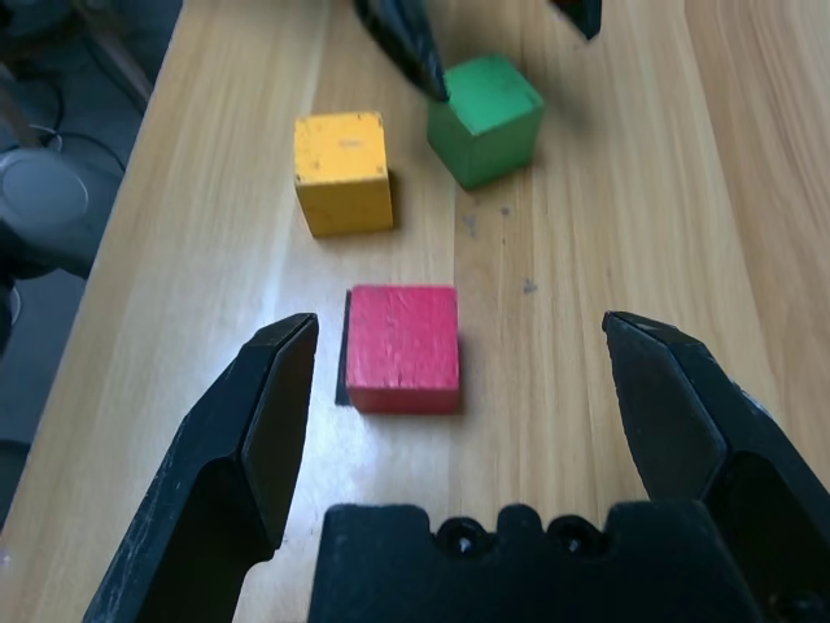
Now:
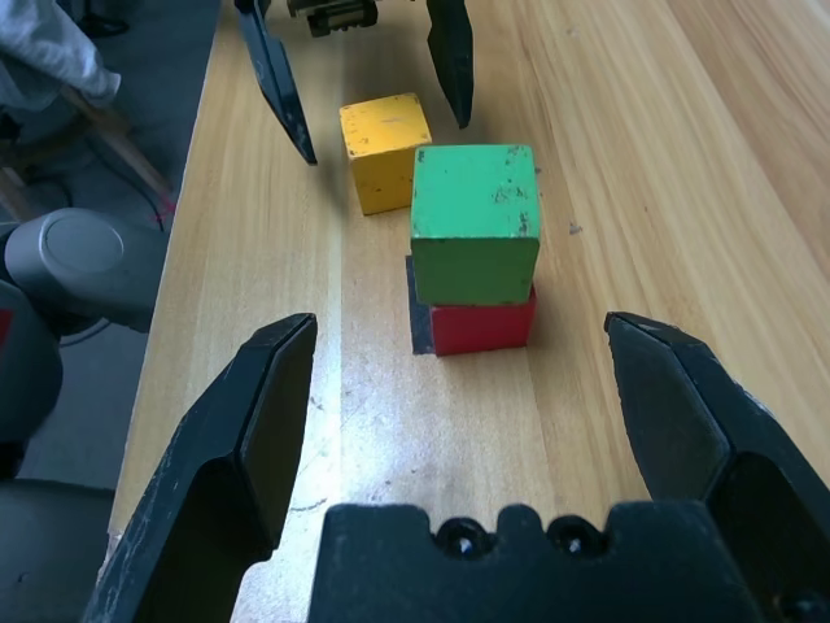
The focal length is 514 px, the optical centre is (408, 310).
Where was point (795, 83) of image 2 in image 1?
[800, 149]
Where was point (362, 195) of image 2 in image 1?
[310, 218]
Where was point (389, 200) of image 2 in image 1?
[339, 224]
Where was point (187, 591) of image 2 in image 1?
on the gripper
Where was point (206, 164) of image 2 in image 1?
[158, 147]
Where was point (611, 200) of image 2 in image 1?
[575, 258]
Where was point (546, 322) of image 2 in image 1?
[477, 389]
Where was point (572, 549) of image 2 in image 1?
on the gripper
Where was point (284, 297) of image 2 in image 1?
[214, 317]
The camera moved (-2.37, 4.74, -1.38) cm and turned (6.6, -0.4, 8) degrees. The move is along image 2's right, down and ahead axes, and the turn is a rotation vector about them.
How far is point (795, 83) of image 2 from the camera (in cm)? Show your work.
Match in image 1: (800, 149)
Lens distortion: small
Corrected for the turn = (800, 149) rotated by (-6.6, 0.4, -8) degrees = (771, 160)
Parallax in y = 160 - 83 = 77 px
Pixels from centre = 160 - 310 = -150 px
Depth = (focal length * move down - pixels from centre * move ahead) / parallax = (514 * 4.74 - (-150) * (-1.38)) / 77 = (2436.36 - 207) / 77 = 2229.36 / 77 = 29.0 cm
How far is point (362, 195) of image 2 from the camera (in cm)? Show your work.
Match in image 1: (310, 218)
Lens distortion: small
Corrected for the turn = (310, 218) rotated by (-6.6, 0.4, -8) degrees = (307, 292)
Parallax in y = 292 - 195 = 97 px
Pixels from centre = 292 - 310 = -18 px
Depth = (focal length * move down - pixels from centre * move ahead) / parallax = (514 * 4.74 - (-18) * (-1.38)) / 97 = (2436.36 - 24.84) / 97 = 2411.52 / 97 = 24.9 cm
